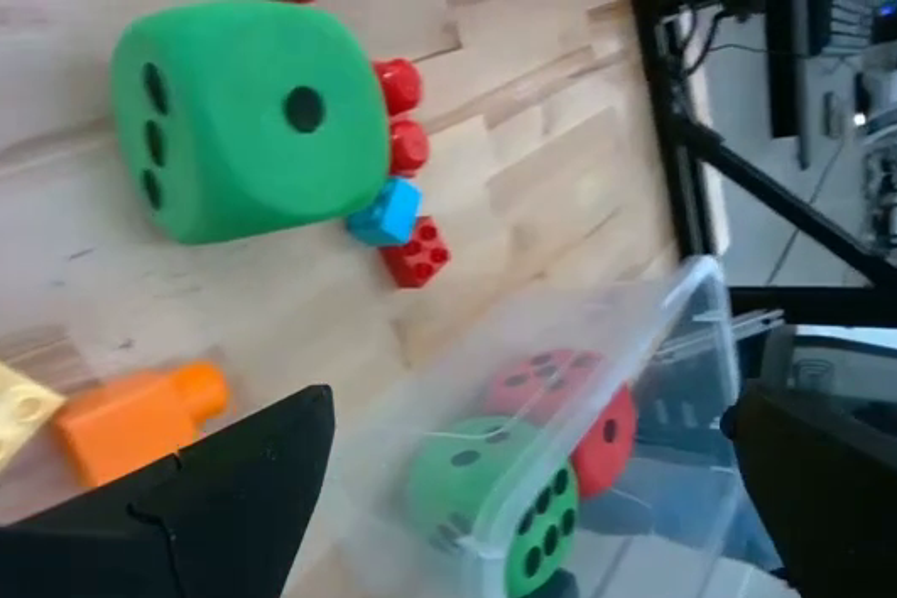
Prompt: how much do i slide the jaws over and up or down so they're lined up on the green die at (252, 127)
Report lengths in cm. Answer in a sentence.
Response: The move is 8.8 cm to the left and 5.0 cm up.

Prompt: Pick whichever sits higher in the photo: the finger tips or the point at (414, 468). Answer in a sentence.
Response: In the photo, the finger tips appear higher than the point at (414, 468).

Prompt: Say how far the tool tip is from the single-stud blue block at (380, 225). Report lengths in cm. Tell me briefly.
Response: About 19.8 cm from the single-stud blue block at (380, 225).

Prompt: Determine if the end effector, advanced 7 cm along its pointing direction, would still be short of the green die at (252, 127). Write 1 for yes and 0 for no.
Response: 1

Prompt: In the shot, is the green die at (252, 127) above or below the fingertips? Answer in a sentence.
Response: The green die at (252, 127) appears above the fingertips in the shot.

